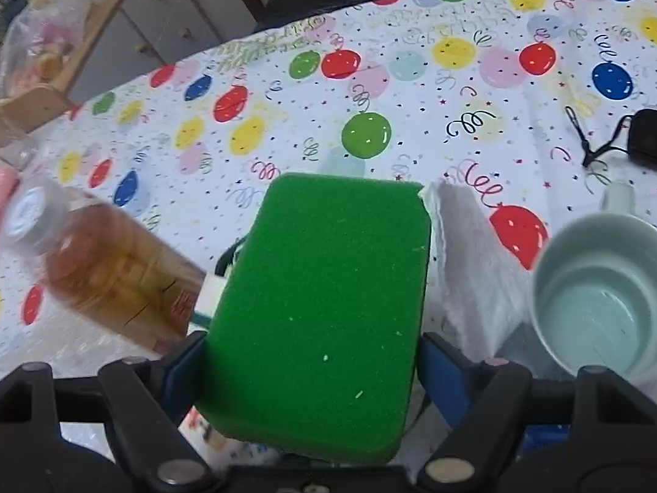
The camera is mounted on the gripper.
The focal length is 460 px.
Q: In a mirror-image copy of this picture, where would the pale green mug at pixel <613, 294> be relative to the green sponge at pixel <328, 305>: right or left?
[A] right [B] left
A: B
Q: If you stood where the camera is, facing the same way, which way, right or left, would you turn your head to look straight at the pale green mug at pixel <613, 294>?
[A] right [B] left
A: A
